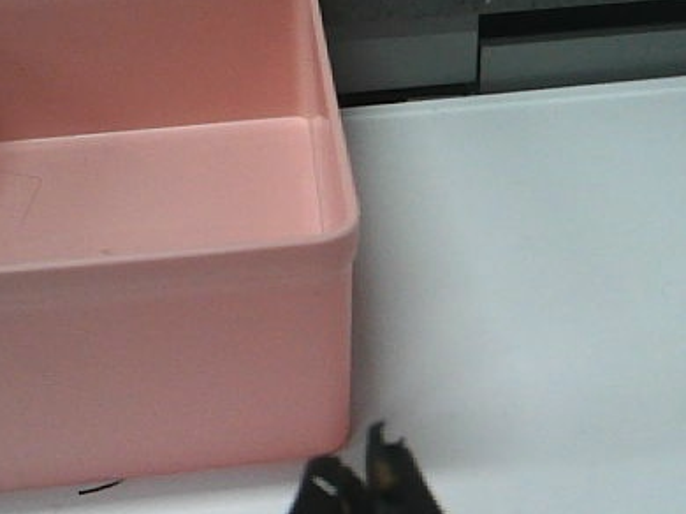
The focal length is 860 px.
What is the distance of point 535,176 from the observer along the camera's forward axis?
19.18 inches

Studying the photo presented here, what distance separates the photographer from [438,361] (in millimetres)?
362

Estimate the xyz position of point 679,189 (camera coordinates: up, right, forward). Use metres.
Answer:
(0.036, 0.181, 0.467)

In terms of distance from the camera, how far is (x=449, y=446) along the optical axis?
1.057ft

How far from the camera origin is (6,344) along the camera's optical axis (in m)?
0.27

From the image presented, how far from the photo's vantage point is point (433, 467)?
0.31m

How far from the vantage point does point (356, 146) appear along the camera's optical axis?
531 millimetres

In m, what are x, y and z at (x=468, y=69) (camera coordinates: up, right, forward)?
(0.125, 0.084, 0.585)

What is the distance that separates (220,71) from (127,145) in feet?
0.24

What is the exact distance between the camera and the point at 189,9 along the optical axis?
20.50 inches

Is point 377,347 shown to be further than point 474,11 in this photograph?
No

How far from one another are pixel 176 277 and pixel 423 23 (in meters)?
0.35

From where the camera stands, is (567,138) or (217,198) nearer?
(217,198)

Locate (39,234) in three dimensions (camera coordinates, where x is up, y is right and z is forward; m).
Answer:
(0.012, -0.161, 0.462)

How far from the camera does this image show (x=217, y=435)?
30.5 centimetres

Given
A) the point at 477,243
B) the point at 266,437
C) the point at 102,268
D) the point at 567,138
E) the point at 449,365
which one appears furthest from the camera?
the point at 567,138

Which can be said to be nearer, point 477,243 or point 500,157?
point 477,243

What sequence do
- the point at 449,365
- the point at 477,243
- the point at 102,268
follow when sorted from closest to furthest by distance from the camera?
the point at 102,268
the point at 449,365
the point at 477,243

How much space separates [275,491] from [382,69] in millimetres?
349

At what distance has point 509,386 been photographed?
34.7cm

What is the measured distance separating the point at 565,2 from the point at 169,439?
15.26 inches

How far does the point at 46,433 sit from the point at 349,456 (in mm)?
107

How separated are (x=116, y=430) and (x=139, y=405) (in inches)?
0.58
